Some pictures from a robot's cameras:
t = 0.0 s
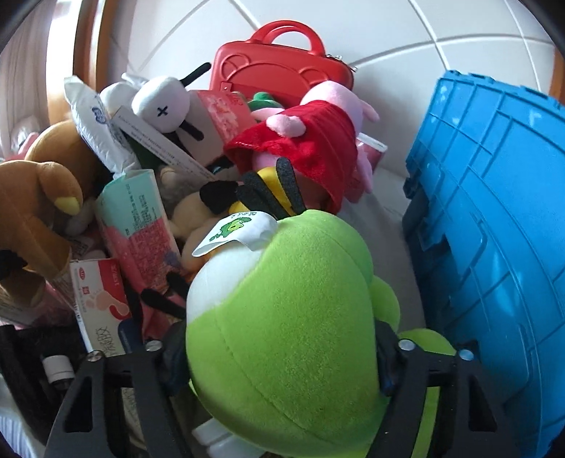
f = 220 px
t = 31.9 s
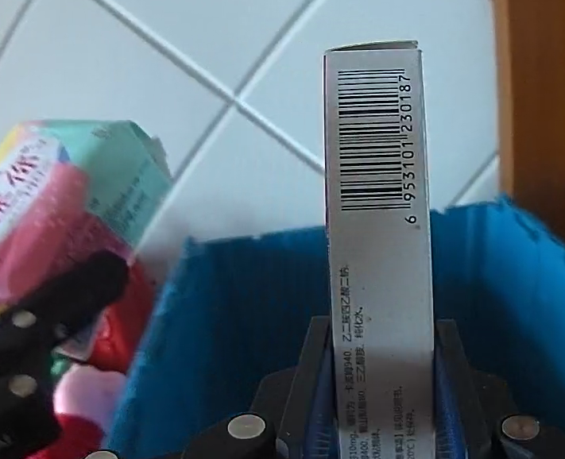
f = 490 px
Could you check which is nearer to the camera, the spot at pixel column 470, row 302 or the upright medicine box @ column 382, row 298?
The upright medicine box @ column 382, row 298.

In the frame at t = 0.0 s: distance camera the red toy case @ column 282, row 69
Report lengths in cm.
Roughly 34.6 centimeters.

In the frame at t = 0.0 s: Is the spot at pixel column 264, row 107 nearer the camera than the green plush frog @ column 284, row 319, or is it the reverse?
The green plush frog @ column 284, row 319.

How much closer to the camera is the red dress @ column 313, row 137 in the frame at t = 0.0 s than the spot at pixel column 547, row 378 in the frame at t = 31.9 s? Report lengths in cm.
29.1 centimeters.

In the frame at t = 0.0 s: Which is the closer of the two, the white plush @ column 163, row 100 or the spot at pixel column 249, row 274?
The spot at pixel column 249, row 274.

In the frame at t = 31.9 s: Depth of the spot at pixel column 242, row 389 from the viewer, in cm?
Roughly 62.0 centimeters.

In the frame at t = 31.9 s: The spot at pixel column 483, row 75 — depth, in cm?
Roughly 76.2 centimeters.

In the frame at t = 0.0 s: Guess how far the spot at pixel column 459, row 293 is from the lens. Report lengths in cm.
Roughly 14.3 centimeters.

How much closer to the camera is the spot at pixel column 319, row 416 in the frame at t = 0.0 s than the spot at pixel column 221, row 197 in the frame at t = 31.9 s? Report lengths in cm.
79.7 centimeters.

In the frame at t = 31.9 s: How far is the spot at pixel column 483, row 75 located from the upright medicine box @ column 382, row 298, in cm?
Roughly 77.8 centimeters.

